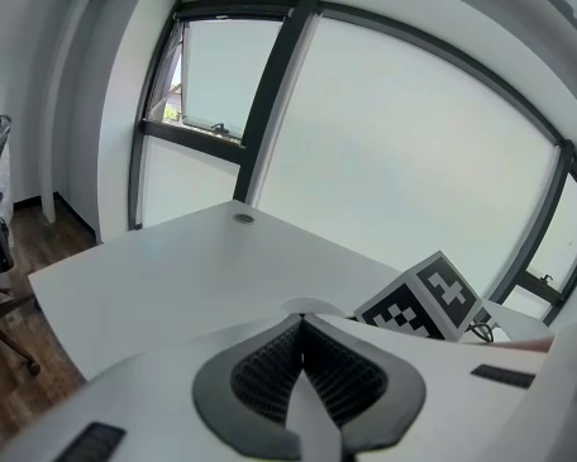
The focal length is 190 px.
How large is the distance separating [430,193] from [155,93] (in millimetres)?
1726

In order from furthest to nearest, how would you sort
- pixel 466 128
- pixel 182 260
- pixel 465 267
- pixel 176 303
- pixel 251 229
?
1. pixel 465 267
2. pixel 466 128
3. pixel 251 229
4. pixel 182 260
5. pixel 176 303

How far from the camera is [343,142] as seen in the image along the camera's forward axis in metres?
0.80

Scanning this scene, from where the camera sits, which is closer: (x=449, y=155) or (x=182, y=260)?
(x=182, y=260)

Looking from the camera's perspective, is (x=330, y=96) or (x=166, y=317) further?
(x=330, y=96)

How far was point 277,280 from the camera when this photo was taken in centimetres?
36.1

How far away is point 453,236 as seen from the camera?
30.78 inches

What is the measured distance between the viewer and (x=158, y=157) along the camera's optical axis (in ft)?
3.63

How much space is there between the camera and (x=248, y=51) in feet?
2.68

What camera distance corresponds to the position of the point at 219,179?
3.327 ft

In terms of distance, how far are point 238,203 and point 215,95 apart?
36.13 inches

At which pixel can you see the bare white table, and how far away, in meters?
[176, 263], 0.308 meters

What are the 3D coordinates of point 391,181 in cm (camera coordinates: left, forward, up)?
(-47.6, 79.3, 22.6)

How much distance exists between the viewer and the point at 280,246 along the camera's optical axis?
18.83 inches

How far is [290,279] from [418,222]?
77.9cm

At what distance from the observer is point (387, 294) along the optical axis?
0.456 ft

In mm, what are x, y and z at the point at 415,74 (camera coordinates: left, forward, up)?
(-569, 597, 708)

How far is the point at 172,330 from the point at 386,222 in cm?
91.5

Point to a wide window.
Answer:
[403,149]
